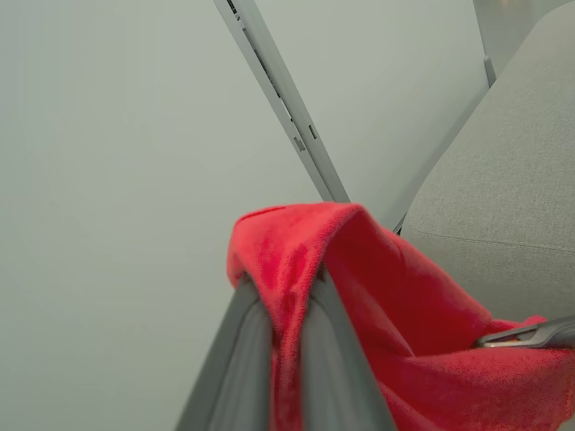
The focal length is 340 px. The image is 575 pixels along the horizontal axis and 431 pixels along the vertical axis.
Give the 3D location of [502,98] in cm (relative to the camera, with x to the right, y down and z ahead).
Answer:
(49.0, -26.7, 78.8)

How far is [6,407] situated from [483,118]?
1055 millimetres

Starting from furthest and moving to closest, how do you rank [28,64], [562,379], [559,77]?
[559,77], [28,64], [562,379]

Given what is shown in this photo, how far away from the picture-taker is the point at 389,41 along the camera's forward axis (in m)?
0.989

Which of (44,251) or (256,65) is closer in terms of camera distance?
(44,251)

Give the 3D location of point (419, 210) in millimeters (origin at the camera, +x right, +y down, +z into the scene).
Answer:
(251, -9, 649)

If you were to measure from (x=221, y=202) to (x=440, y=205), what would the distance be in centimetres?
41.9

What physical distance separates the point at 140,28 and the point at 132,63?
0.061m

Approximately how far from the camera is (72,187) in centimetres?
52.8

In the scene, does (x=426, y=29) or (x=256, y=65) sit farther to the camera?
(x=426, y=29)

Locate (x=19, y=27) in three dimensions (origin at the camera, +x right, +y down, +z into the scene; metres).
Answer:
(-0.381, -0.269, 0.465)

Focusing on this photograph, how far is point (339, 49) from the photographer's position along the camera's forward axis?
2.863 feet

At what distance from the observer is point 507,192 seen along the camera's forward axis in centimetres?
54.7

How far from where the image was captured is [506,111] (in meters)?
0.735

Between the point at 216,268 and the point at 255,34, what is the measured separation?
49.6 cm

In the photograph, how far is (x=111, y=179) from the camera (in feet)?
1.852

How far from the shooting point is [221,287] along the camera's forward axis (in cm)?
70.9

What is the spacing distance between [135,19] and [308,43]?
1.293ft

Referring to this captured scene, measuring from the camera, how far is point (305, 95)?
2.678 feet

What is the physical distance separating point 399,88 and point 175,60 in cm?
68.5

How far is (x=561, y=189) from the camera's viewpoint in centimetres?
49.7

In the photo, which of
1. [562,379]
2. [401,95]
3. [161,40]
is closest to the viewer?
[562,379]

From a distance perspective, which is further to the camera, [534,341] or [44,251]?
[44,251]
